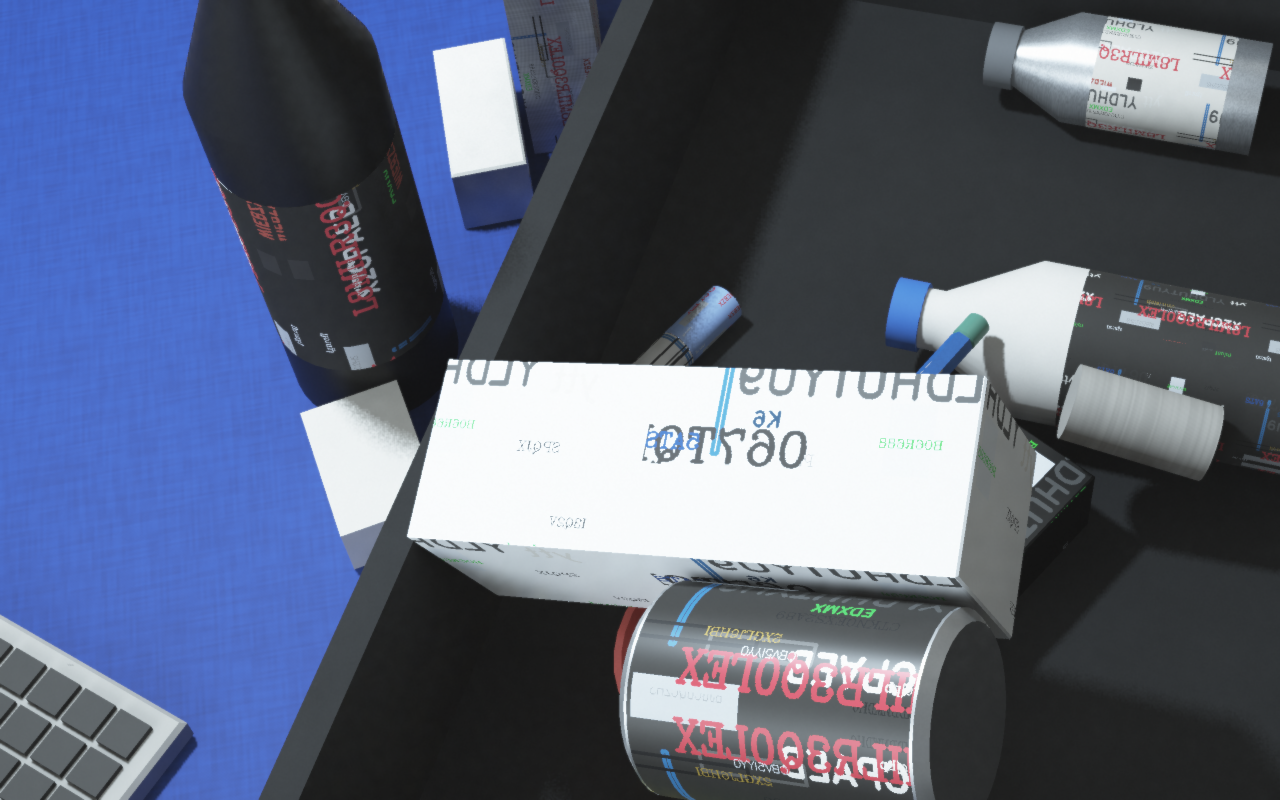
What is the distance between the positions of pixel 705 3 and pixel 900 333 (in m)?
0.201

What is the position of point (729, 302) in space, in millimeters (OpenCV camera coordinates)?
(40, -43, 923)

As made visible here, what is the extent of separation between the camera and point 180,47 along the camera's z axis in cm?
107.4

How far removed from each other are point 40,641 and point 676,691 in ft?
1.063

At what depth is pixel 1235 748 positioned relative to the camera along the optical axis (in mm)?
801

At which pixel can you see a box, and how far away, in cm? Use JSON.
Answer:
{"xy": [726, 483], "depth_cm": 70.0}

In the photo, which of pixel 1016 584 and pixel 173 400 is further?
pixel 173 400

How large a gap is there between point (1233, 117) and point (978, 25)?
149 millimetres

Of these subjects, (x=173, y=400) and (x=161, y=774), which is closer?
(x=161, y=774)

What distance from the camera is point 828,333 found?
0.929 meters

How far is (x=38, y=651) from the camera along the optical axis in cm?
86.3

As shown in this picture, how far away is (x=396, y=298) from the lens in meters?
0.871

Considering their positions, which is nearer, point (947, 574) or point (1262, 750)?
point (947, 574)

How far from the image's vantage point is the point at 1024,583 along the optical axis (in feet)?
2.756

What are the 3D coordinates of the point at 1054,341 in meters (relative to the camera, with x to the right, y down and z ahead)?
(0.167, -0.024, 0.840)

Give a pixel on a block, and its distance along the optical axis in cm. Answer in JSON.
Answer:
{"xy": [483, 133], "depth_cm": 96.7}

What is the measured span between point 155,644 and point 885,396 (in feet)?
1.169

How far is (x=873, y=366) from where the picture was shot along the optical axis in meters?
0.917

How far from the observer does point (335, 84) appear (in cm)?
77.5
